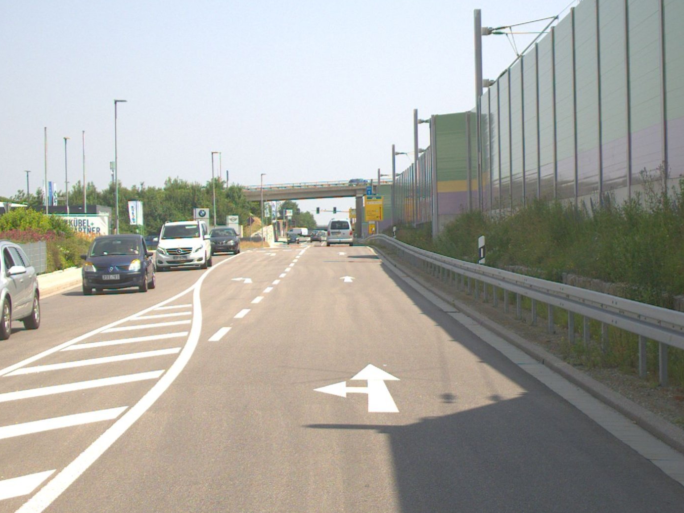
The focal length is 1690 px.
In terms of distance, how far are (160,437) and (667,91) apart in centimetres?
2048

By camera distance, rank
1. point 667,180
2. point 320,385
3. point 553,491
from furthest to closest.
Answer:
point 667,180 → point 320,385 → point 553,491

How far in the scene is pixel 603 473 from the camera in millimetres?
10621

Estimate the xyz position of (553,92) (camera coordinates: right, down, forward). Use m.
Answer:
(6.07, -4.67, 48.51)

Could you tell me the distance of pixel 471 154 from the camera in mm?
76615

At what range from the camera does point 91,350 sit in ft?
69.6

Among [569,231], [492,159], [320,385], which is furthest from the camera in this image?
[492,159]

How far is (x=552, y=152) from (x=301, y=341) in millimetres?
27237

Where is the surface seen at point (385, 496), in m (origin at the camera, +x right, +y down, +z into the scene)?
(0.25, 1.35, 9.62)

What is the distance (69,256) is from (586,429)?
4957 cm

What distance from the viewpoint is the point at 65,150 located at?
254ft

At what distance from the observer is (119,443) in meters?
11.9

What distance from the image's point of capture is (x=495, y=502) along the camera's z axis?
9.54m

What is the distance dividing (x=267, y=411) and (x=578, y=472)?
13.2ft

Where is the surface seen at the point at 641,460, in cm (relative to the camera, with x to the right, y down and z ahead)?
(200, 135, 1130)

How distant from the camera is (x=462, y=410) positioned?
46.2 ft

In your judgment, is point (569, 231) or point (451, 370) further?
point (569, 231)

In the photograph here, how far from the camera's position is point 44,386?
1663 cm

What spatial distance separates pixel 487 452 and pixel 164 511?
319 centimetres

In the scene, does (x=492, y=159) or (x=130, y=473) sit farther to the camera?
(x=492, y=159)

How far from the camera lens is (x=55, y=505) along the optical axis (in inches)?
365

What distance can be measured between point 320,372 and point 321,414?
13.7 ft

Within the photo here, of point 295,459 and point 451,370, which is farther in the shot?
point 451,370
